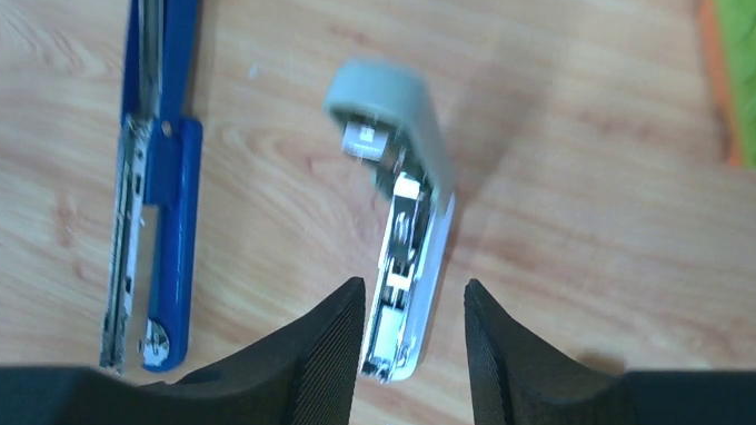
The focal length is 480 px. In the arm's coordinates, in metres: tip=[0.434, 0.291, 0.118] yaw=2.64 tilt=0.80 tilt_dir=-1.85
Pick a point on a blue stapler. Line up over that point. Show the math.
Blue stapler: at (160, 134)
Spot straight below the gripper: (464, 247)
Error right in the image ~ -0.155 m
Error up in the image ~ 0.058 m
Image right, in the arm's axes = (cos(yaw), sin(yaw)) = (cos(2.64), sin(2.64)) = (-0.877, 0.481)
Image up, in the arm's axes = (-sin(yaw), cos(yaw)) = (-0.481, -0.877)
Move = error right * image right + error up * image up = -0.155 * (-0.877, 0.481) + 0.058 * (-0.481, -0.877) = (0.108, -0.125) m
Target = tip + move = (0.434, 0.291) + (0.108, -0.125) = (0.542, 0.166) m
Length of the move = sqrt(0.108**2 + (-0.125)**2) = 0.165 m
Already lined up (within 0.02 m)? 0.165 >= 0.02, so no
